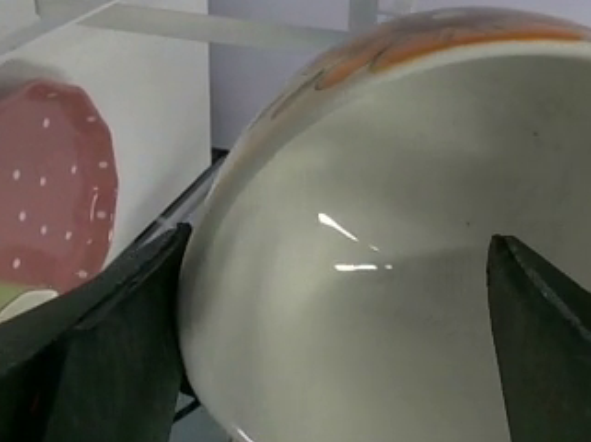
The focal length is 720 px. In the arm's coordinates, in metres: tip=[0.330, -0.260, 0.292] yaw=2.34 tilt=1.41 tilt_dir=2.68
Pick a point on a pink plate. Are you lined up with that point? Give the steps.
Pink plate: at (15, 196)
Spot straight below the gripper: (257, 234)
Offset right in the picture ~ 0.225 m, after correcting for the viewing angle (in raw pixels, the point is left of the landing spot)
Offset up in the picture ~ -0.172 m, after correcting for the viewing angle (in raw pixels, the point is above the landing spot)
Picture right, in the arm's axes = (cos(yaw), sin(yaw)) = (cos(2.34), sin(2.34)) = (-0.696, 0.718)
Picture up, in the arm's axes = (-sin(yaw), cos(yaw)) = (-0.718, -0.696)
Move = offset right * picture right + offset up * picture up = 0.225 * (-0.696, 0.718) + (-0.172) * (-0.718, -0.696) = (-0.033, 0.281) m
New position = tip + move = (0.330, -0.260) + (-0.033, 0.281) = (0.297, 0.021) m
Distance to move = sqrt((-0.033)**2 + 0.281**2) = 0.283 m
Lined up (within 0.02 m)? 0.283 >= 0.02, so no
